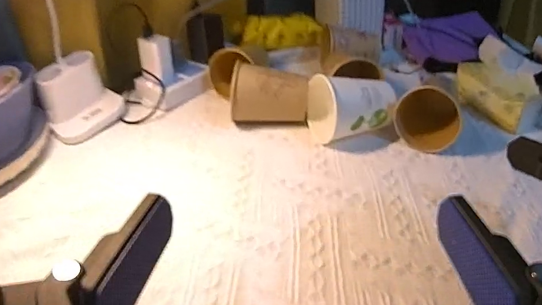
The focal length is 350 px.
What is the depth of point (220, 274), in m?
0.227
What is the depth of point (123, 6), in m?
0.415
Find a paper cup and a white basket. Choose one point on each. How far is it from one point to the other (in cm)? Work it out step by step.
Paper cup: at (343, 108), depth ≈ 33.4 cm
White basket: at (359, 9), depth ≈ 54.7 cm
Difference in the image plane ≈ 17.0 cm
Depth difference = 54.7 - 33.4 = 21.3 cm
Straight-line distance = √(difference in the image plane² + depth difference²) = √(17.0² + 21.3²) = 27.3 cm
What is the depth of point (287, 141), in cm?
37.5
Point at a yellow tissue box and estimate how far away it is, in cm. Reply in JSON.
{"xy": [506, 98], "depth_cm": 37.4}
